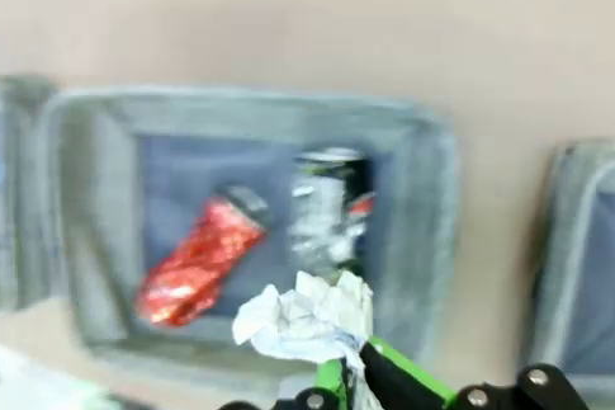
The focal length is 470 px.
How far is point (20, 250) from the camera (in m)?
0.35
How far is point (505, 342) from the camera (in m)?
0.36
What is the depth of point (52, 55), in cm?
37.3
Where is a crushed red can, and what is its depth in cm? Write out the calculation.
Pixel: (181, 287)
Edges: (154, 323), (256, 195)
Apparent span = √((256 − 154)² + (323 − 195)²) = 164 px
Physical span ≈ 13.4 cm
Depth = focal length × physical span / apparent span = 470 × 13.4 / 164 = 38.4 cm
